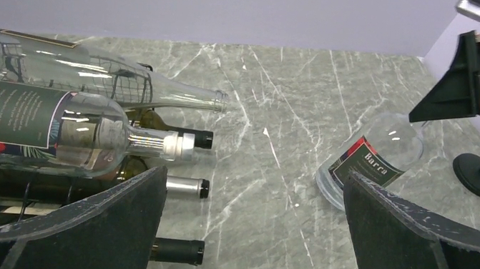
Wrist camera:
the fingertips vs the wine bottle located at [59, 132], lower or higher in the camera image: lower
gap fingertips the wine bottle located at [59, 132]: 0.244 metres
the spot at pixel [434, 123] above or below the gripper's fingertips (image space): above
